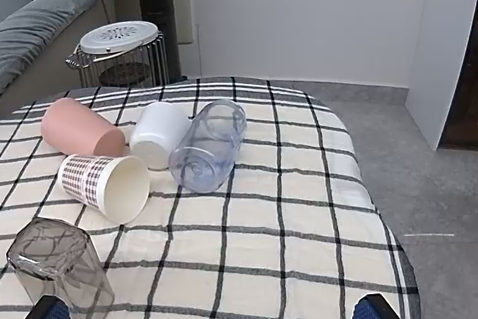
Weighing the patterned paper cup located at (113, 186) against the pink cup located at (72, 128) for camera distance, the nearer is the patterned paper cup.
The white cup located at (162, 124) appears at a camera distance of 0.449 m.
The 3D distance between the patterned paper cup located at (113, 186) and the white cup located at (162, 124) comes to 0.109 m.
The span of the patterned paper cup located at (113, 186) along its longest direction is 0.097 m.
